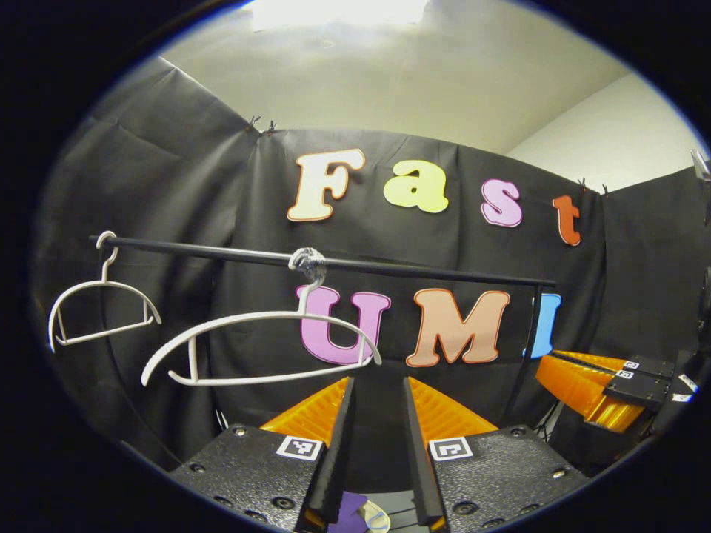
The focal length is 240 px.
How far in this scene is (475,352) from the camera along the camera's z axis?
0.627 m

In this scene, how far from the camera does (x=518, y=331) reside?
628mm

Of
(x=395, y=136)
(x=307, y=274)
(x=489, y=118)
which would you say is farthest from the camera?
(x=489, y=118)

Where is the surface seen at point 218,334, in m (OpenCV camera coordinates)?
(-0.530, 0.288, 0.761)

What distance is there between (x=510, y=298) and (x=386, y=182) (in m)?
0.617

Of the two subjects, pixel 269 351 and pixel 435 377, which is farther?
pixel 269 351

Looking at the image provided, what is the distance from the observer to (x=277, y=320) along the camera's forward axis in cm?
75.1

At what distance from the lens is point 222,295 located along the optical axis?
77.8 centimetres

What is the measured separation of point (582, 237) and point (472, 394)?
33.75 inches

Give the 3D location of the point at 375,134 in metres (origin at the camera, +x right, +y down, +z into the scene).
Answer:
(0.069, -0.625, 0.843)

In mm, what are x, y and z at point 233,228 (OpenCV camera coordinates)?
(-475, -167, 824)

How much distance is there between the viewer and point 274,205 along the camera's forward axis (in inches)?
32.82

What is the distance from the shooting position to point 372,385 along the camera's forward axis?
668 mm

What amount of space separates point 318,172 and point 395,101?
4.467 feet

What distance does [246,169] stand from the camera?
867mm

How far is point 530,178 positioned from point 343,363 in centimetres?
107.8

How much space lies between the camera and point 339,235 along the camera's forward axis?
29.99 inches

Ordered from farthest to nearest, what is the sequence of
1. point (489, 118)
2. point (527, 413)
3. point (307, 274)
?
point (489, 118), point (527, 413), point (307, 274)

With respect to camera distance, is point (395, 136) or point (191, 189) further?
point (395, 136)

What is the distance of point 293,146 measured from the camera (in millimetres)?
880

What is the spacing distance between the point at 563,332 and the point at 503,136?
1853 mm

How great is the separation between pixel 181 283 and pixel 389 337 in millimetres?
688

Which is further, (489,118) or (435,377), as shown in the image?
(489,118)
